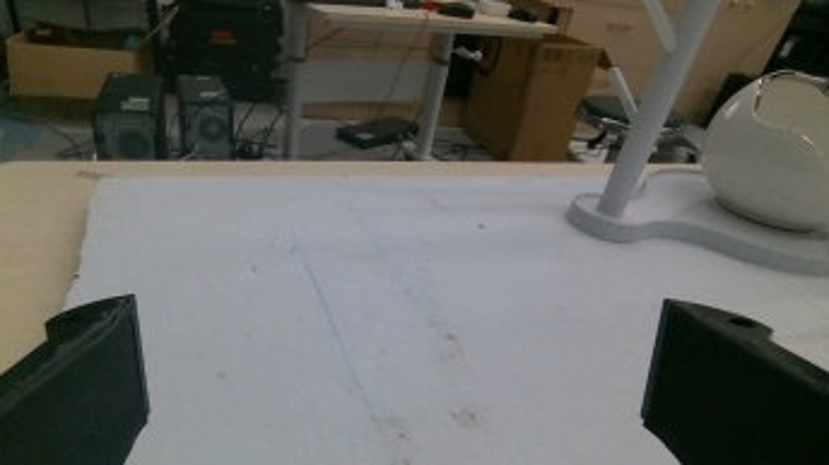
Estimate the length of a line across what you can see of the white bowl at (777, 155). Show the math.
Physical size ≈ 12.4 cm
Opposite edges: (777, 73), (777, 225)
Size in the image = 225 - 73 = 152 px
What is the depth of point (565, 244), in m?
0.388
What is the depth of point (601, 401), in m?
0.255
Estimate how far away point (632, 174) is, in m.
0.391
